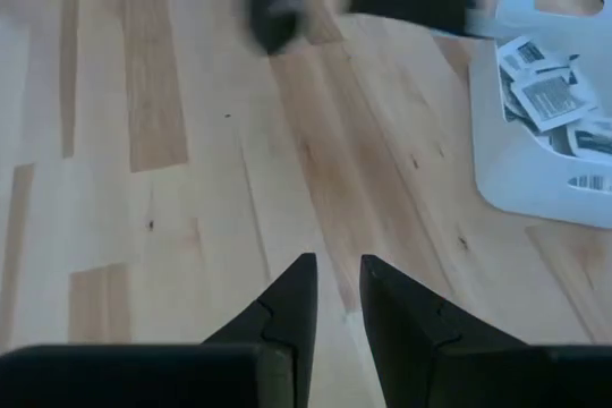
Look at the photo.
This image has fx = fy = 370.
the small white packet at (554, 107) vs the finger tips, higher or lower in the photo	Higher.
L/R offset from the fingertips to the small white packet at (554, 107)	Right by 200 mm.
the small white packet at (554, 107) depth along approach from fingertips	227 mm.
